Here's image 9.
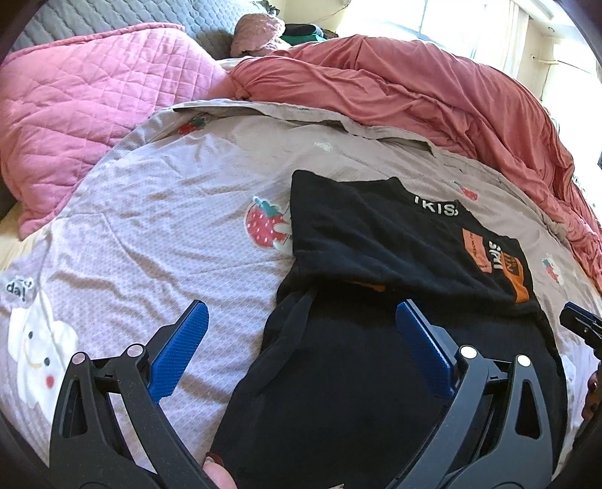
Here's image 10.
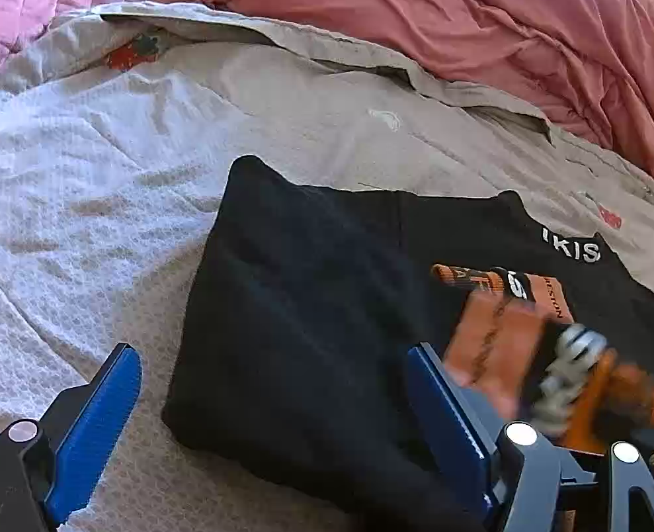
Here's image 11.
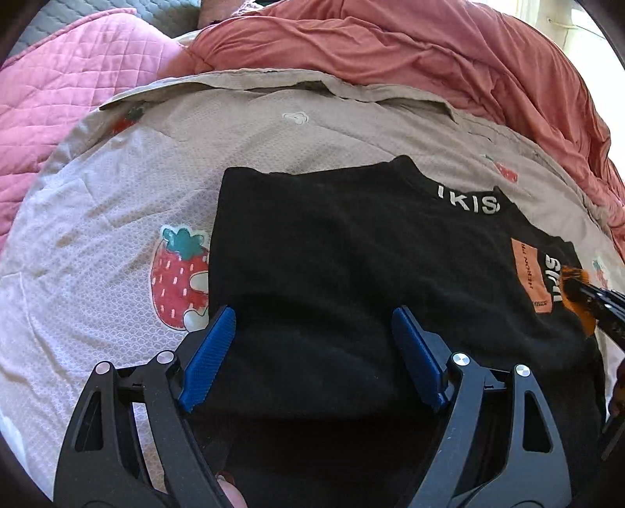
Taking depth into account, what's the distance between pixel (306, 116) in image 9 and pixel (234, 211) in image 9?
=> About 0.313 m.
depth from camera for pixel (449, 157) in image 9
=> About 0.485 m.
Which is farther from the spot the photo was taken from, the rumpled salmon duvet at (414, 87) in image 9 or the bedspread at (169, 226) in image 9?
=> The rumpled salmon duvet.
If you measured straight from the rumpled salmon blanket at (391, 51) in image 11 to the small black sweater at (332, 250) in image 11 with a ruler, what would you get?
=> About 0.442 m.
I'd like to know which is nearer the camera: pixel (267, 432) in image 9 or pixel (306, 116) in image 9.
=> Pixel (267, 432) in image 9.
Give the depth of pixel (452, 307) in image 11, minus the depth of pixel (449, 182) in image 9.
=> -0.277 m.
